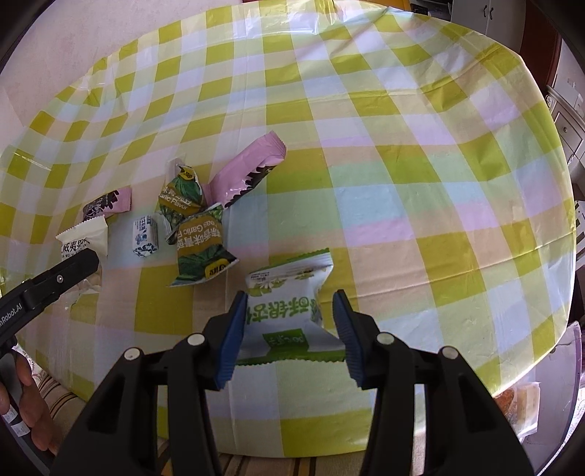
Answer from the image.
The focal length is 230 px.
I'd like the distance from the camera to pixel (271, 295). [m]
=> 0.103 meters
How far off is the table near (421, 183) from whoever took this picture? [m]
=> 0.182 meters
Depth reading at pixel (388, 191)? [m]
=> 0.181 meters
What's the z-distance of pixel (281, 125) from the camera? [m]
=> 0.239 meters
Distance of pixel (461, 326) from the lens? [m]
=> 0.120 meters
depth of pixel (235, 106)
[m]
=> 0.274 meters
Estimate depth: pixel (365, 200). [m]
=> 0.177 meters
